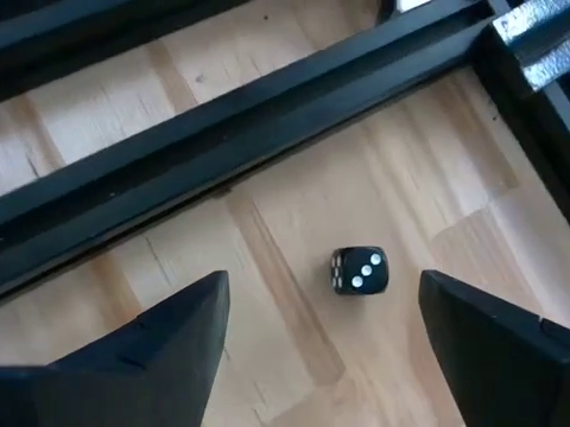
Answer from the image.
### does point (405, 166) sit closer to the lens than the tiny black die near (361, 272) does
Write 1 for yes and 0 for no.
0

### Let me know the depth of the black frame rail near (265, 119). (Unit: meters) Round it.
Approximately 0.11 m.

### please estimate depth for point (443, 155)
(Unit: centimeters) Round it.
Approximately 13 cm.

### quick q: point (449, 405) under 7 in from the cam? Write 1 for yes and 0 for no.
1

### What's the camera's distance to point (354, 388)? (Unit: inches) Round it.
Approximately 5 in.

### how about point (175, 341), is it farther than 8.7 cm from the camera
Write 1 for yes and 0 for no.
0

